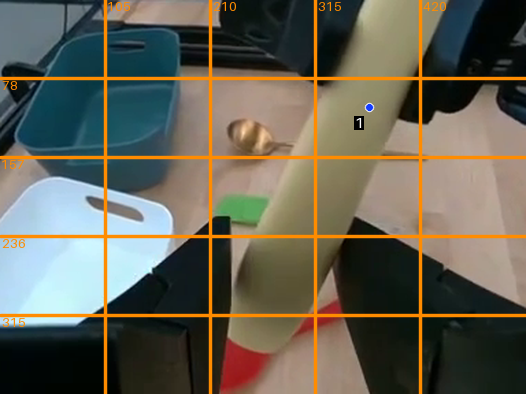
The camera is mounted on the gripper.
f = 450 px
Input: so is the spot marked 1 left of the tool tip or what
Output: No
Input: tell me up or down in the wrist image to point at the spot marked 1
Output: Go up.
